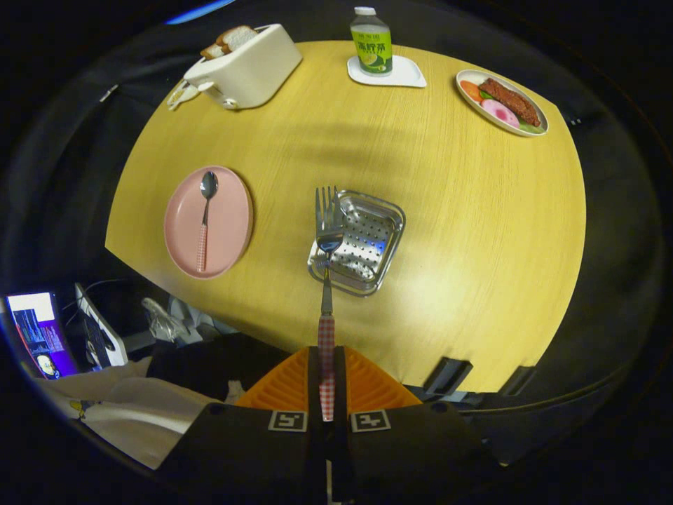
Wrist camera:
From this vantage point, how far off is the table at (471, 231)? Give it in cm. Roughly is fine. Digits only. 28
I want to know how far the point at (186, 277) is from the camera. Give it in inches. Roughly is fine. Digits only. 14
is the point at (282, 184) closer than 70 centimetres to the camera yep
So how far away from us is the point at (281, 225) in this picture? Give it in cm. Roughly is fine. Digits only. 32
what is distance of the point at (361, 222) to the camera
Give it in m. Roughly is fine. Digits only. 0.30
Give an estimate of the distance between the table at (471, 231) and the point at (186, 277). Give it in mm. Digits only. 479
